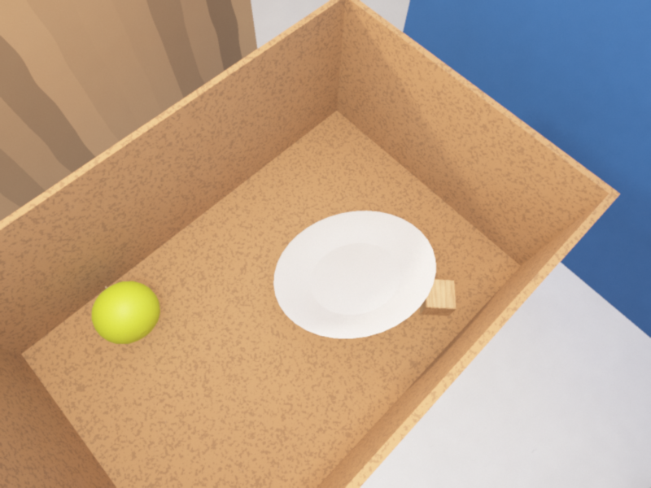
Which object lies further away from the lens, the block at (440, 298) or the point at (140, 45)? point at (140, 45)
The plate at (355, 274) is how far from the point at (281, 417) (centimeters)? 20.8
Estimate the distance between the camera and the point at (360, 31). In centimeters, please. 59.4
